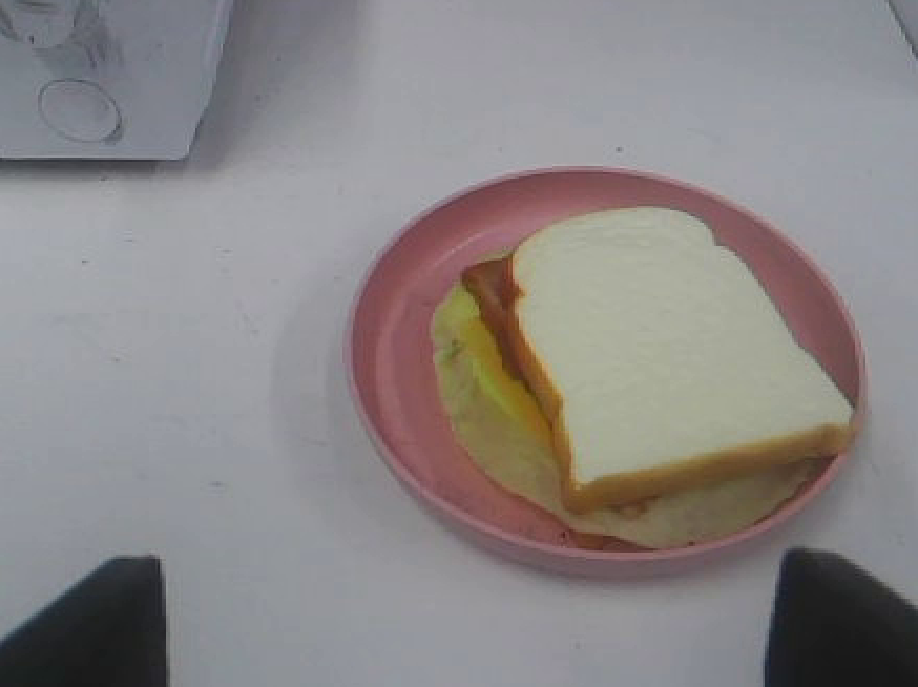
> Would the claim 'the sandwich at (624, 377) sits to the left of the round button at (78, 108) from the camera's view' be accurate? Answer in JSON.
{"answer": "no"}
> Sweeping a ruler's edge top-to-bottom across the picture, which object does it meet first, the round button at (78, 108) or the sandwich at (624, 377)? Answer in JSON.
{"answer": "the round button"}
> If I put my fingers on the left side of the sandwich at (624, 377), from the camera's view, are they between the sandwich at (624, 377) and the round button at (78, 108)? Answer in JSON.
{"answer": "yes"}
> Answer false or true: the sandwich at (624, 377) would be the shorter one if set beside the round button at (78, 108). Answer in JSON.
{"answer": "false"}
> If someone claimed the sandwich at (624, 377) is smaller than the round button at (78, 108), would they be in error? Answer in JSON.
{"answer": "yes"}
